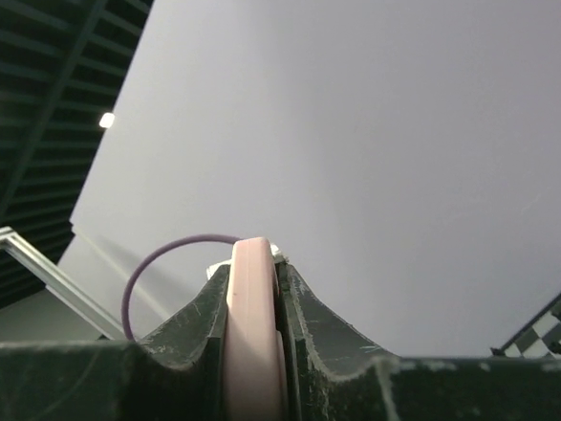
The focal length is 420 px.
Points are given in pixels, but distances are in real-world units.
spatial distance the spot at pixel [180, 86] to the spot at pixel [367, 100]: 391 millimeters
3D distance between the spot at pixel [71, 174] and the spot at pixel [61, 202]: 282 millimeters
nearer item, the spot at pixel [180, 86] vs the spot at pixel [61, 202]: the spot at pixel [180, 86]
